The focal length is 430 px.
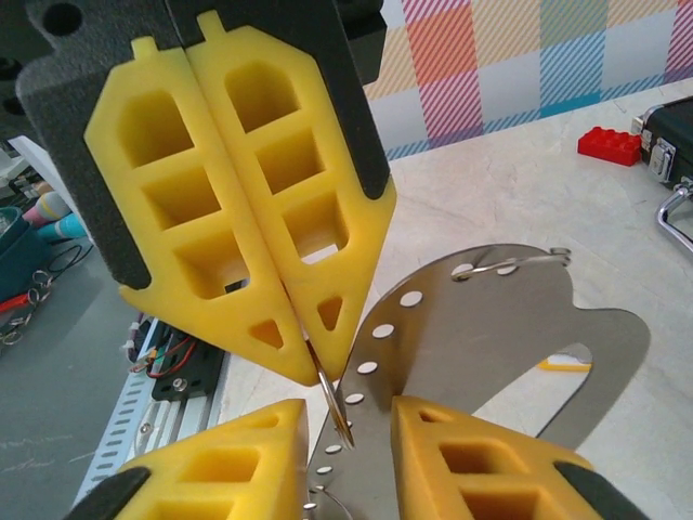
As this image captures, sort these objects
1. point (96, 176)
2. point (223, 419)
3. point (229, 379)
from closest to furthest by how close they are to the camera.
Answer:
point (96, 176)
point (223, 419)
point (229, 379)

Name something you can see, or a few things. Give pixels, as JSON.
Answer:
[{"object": "keyring", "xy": [330, 395]}]

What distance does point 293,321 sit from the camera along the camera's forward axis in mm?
76

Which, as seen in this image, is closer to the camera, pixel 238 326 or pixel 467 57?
pixel 238 326

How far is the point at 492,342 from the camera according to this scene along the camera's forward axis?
10.2cm

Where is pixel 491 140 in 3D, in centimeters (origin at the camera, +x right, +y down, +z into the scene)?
(21.2, -17.2, 60.2)

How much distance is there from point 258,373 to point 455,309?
360 millimetres

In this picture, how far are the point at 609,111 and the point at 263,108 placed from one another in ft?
2.093

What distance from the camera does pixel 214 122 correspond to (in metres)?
0.069

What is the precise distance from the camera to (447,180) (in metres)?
0.563

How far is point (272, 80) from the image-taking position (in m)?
0.072

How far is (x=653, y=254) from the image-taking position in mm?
382

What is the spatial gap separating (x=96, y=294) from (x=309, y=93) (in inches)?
25.90

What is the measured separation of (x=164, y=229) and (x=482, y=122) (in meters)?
0.683

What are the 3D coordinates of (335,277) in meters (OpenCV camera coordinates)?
(-0.001, 0.003, 0.076)

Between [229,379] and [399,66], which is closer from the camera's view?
[229,379]

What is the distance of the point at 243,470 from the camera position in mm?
73

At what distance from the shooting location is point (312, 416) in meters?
0.367
